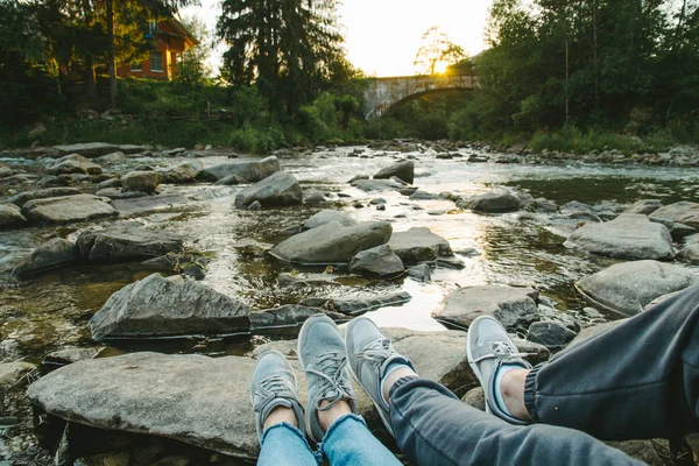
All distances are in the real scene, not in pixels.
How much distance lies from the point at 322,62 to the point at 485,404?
95.7 feet

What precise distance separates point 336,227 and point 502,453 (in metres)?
3.46

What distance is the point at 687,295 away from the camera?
1.10 m

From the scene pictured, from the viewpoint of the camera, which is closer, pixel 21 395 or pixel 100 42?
pixel 21 395

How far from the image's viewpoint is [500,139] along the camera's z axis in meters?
26.8

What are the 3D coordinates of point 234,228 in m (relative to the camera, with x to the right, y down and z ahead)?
(-1.39, -0.05, 5.58)

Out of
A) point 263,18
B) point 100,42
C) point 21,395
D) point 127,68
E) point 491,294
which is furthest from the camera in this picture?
point 127,68

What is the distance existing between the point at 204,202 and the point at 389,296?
5.07 m

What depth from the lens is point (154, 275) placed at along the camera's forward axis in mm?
2785

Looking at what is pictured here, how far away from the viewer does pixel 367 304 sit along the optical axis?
3127 mm

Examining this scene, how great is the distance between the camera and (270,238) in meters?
5.12

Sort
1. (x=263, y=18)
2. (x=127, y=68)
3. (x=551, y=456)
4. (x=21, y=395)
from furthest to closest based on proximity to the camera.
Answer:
(x=127, y=68), (x=263, y=18), (x=21, y=395), (x=551, y=456)

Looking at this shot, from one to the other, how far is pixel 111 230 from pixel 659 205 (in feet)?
22.9

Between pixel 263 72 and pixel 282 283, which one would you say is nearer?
pixel 282 283

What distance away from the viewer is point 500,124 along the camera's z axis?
28.3 meters

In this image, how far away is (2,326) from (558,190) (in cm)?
921

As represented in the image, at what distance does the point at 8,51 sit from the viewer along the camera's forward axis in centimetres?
2161

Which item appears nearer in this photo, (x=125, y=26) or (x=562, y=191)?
(x=562, y=191)

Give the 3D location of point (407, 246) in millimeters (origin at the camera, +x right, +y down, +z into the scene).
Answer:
(532, 124, 4266)

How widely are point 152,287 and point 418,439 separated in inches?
78.1

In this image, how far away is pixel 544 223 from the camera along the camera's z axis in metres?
6.02

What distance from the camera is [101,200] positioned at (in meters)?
6.60

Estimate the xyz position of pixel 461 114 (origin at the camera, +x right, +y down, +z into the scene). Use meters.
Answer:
(8.06, -8.47, 33.12)
